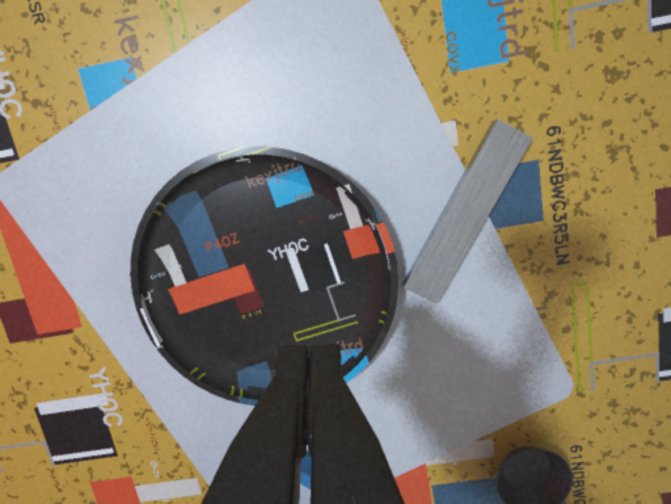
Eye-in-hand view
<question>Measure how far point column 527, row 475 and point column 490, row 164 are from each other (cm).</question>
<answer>24.1 cm</answer>
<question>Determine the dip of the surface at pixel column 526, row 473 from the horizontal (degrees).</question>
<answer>0°</answer>
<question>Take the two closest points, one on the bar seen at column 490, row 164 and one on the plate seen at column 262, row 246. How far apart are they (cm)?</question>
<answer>0.9 cm</answer>
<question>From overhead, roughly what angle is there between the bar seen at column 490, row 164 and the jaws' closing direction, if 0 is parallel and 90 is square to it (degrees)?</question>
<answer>62°</answer>
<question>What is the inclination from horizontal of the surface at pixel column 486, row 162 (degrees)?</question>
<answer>0°</answer>
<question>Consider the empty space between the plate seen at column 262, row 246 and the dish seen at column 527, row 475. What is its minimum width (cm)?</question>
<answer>12.9 cm</answer>
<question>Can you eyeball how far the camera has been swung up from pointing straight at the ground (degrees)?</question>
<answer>12°</answer>
